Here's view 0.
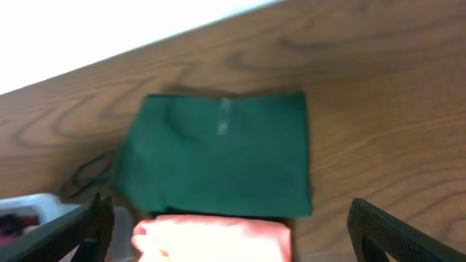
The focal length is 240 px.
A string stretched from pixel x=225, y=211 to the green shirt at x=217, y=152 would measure 7 cm.
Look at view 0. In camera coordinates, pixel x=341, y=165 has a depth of 28 cm.
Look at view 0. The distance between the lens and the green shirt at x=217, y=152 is 30 cm.
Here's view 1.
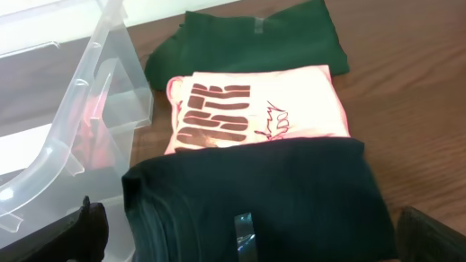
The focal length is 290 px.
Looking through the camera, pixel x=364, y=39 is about 39 cm away.
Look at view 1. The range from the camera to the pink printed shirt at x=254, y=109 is 30 cm.
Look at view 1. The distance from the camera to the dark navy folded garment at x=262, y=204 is 21 cm.
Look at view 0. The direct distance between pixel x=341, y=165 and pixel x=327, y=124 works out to 5 cm.
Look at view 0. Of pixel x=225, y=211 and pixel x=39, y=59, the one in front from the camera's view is pixel x=225, y=211.
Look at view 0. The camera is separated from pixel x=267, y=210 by 27 cm.
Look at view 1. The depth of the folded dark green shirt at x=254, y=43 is 40 cm.
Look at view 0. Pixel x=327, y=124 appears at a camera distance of 30 cm.
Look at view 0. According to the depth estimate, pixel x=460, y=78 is 27 cm from the camera.
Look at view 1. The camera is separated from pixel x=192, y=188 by 23 cm.
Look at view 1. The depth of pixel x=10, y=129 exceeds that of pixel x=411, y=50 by 7 cm.
